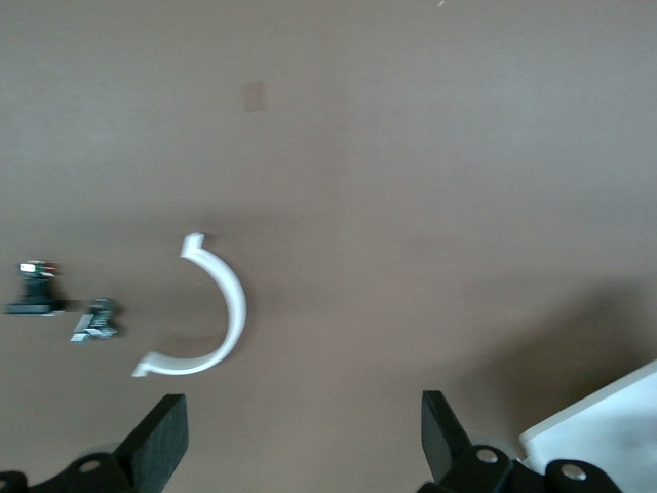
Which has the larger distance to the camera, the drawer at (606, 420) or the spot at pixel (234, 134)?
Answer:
The spot at pixel (234, 134)
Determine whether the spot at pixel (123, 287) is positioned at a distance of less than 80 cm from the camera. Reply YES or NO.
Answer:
YES
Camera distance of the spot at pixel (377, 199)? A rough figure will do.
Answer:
45 cm
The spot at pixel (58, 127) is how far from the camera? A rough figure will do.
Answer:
44 cm
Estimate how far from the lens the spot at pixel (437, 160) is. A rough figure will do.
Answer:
44 cm
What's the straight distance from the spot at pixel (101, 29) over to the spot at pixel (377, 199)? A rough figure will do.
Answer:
34 cm
